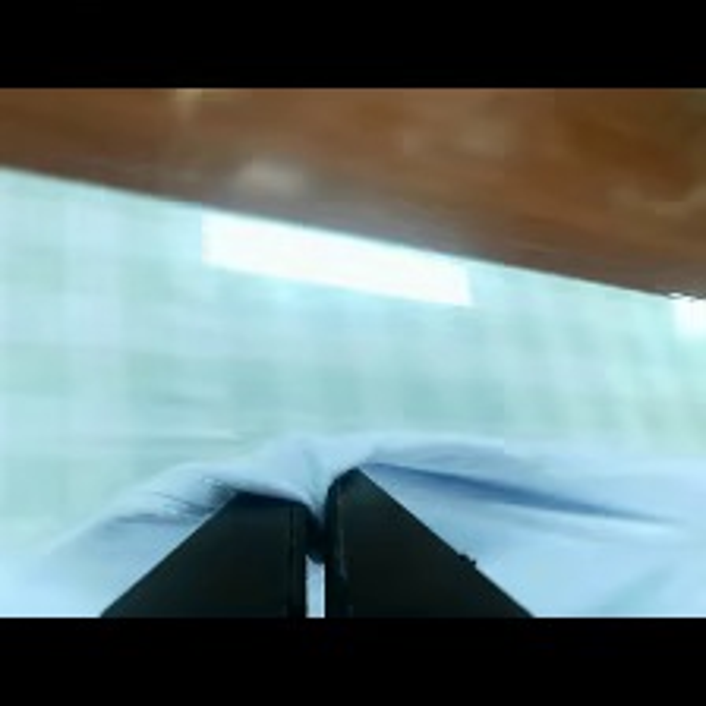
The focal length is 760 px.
A string stretched from the spot at (74,338) to the spot at (373,231) would measure 30 cm.
Of the spot at (115,272) and the spot at (247,193), the one with the larger depth is the spot at (247,193).
The actual distance between the spot at (499,401) and the spot at (247,193) is close to 29 cm.
In this image, the depth of the spot at (499,401) is roughly 69 cm.
Along the camera's viewing axis, the spot at (540,414) is 71 cm out.
